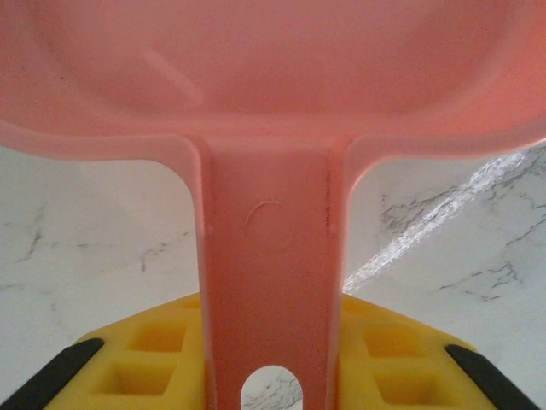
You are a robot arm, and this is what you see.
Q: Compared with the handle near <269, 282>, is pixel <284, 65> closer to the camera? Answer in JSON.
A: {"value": false}
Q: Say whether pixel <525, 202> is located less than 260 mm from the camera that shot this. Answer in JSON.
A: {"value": true}
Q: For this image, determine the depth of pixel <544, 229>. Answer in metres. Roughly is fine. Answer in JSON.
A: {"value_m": 0.12}
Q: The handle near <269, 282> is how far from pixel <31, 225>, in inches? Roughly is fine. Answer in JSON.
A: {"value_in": 4}
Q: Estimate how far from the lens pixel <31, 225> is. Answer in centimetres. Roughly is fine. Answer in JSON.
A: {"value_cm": 12}
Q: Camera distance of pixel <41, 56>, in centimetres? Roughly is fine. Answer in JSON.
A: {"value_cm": 8}
